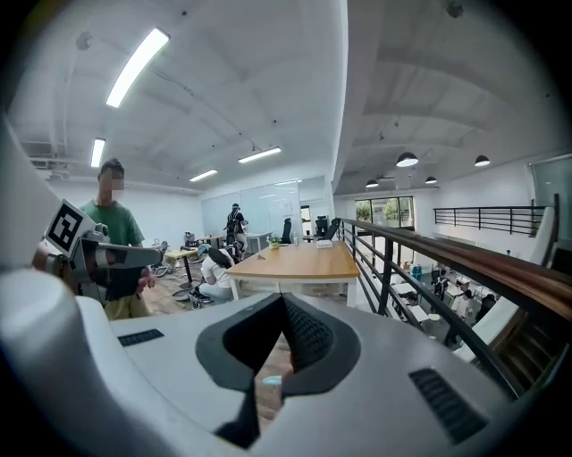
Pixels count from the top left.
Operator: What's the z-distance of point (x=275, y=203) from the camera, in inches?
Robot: 180.0
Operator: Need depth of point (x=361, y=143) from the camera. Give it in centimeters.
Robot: 373.3
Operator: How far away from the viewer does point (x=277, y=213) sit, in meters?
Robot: 4.557
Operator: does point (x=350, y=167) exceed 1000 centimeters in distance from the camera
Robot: no
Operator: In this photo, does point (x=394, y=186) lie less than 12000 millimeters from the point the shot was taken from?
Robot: yes
